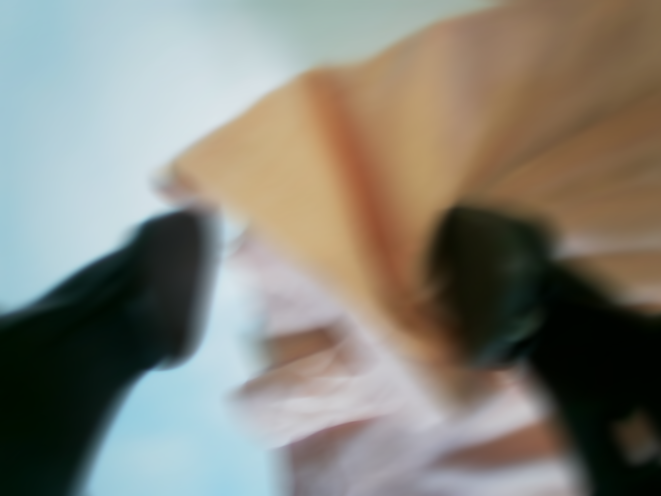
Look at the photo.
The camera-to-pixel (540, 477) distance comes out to 13 centimeters.
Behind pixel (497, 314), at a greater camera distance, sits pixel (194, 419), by 14 centimeters.
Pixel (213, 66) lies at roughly 15 centimeters from the camera.
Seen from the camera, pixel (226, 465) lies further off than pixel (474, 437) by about 7 centimeters.
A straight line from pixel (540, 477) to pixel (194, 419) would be 18 centimeters long.
